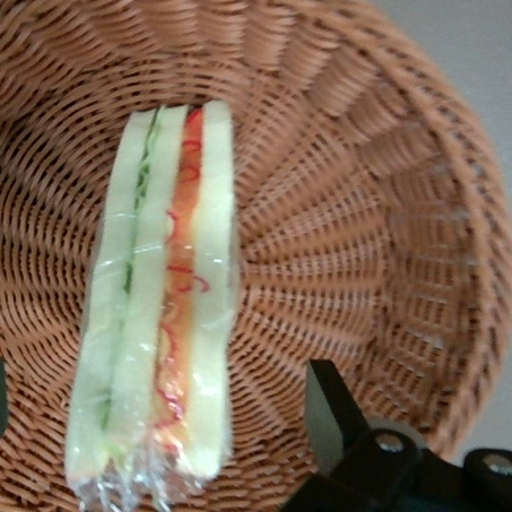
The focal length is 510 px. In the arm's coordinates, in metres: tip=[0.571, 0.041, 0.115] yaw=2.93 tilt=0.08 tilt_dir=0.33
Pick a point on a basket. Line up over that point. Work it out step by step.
Basket: at (374, 228)
Where the gripper would land: (160, 364)
Offset right in the picture ≈ 0.093 m
Offset up in the picture ≈ 0.019 m
Picture right, in the arm's axes = (cos(yaw), sin(yaw)) = (cos(2.93), sin(2.93)) = (-0.978, 0.210)
Picture up, in the arm's axes = (-sin(yaw), cos(yaw)) = (-0.210, -0.978)
Move = offset right * picture right + offset up * picture up = 0.093 * (-0.978, 0.210) + 0.019 * (-0.210, -0.978) = (-0.095, 0.001) m
Target = tip + move = (0.571, 0.041) + (-0.095, 0.001) = (0.476, 0.042) m
Length of the move = sqrt((-0.095)^2 + 0.001^2) = 0.095 m
Already lined up (within 0.02 m)? 0.095 >= 0.02, so no
